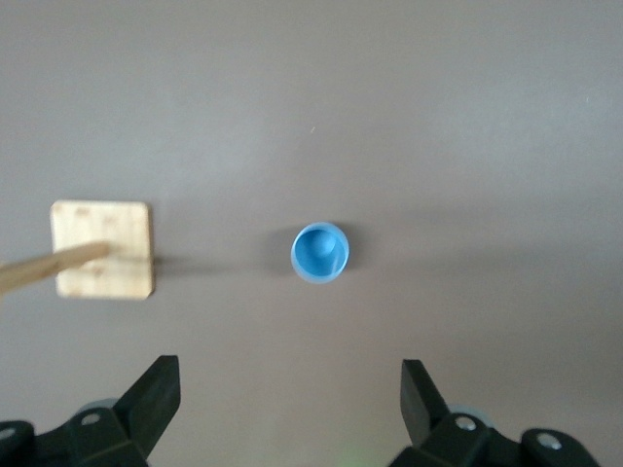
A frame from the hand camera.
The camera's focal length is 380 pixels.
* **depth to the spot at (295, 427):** 682mm
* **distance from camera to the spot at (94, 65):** 595mm
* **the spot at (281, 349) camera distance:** 660mm
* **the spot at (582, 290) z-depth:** 635mm
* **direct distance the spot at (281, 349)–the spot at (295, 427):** 152mm
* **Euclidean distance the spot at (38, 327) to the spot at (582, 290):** 947mm
